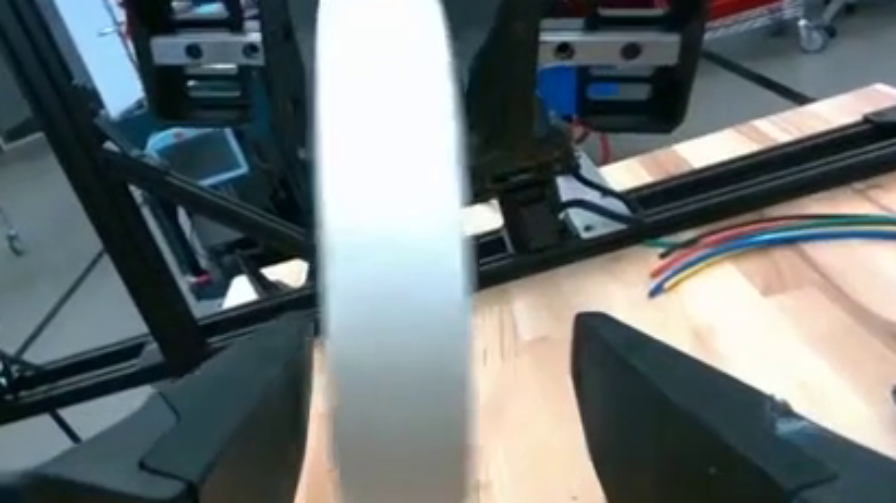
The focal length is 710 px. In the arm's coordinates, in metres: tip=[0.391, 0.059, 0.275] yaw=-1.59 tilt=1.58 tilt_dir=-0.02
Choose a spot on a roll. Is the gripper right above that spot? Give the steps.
Roll: pixel (386, 360)
Spot straight below the gripper: (445, 332)
Offset right in the image ≈ -0.007 m
Offset up in the image ≈ -0.017 m
Image right, in the arm's axes = (cos(yaw), sin(yaw)) = (cos(-1.59), sin(-1.59)) = (-0.019, -1.000)
Image up, in the arm's axes = (-sin(yaw), cos(yaw)) = (1.000, -0.019)
Move = offset right × image right + offset up × image up = -0.007 × (-0.019, -1.000) + (-0.017) × (1.000, -0.019) = (-0.017, 0.007) m
Target = tip + move = (0.391, 0.059) + (-0.017, 0.007) = (0.374, 0.066) m
Distance to move = √((-0.017)² + 0.007²) = 0.018 m
Lined up (within 0.02 m)? 0.018 < 0.02, so yes
